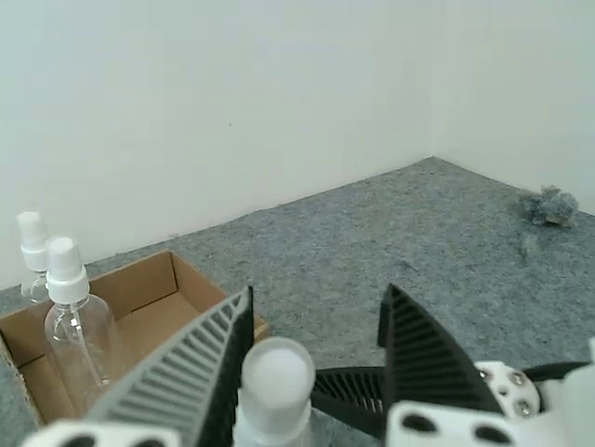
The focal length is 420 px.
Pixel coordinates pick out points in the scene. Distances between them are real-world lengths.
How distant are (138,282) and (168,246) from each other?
12.6cm

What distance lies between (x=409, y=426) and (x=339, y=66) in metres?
0.59

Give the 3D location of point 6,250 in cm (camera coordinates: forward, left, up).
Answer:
(44.0, 30.5, -2.5)

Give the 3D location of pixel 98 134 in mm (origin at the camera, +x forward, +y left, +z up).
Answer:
(451, 213, 97)

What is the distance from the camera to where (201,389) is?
87 mm

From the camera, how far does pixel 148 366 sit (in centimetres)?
9.3

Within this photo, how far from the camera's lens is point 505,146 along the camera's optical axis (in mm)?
707

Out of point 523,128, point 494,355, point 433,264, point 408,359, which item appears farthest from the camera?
point 523,128

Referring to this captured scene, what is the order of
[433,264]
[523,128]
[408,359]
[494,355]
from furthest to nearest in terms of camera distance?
1. [523,128]
2. [433,264]
3. [494,355]
4. [408,359]

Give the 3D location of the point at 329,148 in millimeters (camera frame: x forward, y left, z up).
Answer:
(657, -51, 121)

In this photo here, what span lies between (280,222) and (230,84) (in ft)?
0.63

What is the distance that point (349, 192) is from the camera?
67.8cm

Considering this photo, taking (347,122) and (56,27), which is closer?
(56,27)

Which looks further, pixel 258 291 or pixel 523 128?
pixel 523 128

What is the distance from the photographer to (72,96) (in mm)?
423

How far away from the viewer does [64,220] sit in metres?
0.47

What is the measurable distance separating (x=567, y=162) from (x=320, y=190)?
1.228ft

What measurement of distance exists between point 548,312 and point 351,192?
1.083 ft

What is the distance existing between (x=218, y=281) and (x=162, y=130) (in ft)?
0.61

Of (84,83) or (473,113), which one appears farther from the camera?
(473,113)

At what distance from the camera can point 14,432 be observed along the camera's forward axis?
0.31m

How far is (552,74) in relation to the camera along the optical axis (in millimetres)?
614

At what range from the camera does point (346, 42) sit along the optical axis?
1.948 ft
